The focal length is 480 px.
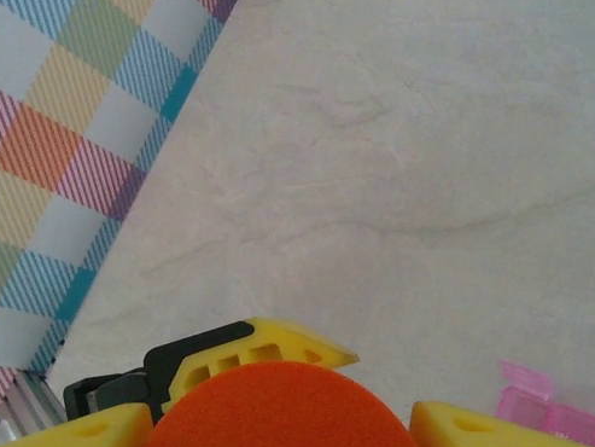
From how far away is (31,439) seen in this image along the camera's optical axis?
0.071 m

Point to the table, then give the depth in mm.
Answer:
(433, 139), 425 mm

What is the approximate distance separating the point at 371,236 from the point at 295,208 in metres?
0.094

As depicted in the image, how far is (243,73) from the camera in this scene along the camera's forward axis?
24.21 inches

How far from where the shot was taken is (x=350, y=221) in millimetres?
441

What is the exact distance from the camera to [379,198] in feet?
1.420

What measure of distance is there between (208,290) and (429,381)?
10.08 inches

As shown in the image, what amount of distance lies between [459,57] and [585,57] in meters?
0.100

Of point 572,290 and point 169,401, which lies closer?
point 169,401

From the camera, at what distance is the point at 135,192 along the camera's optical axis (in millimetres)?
732

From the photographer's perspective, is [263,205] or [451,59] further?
[263,205]

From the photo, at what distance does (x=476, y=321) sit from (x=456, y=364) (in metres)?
0.034

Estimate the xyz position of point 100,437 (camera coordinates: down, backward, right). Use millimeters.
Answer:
(34, -72, -31)

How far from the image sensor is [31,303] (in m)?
0.657

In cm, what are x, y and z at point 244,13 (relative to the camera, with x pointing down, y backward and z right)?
(-28.7, -66.2, -7.4)

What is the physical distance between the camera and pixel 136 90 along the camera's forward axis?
68.7 cm

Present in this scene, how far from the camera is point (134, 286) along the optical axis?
23.01 inches

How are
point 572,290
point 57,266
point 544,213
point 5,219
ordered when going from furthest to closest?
point 57,266
point 5,219
point 544,213
point 572,290
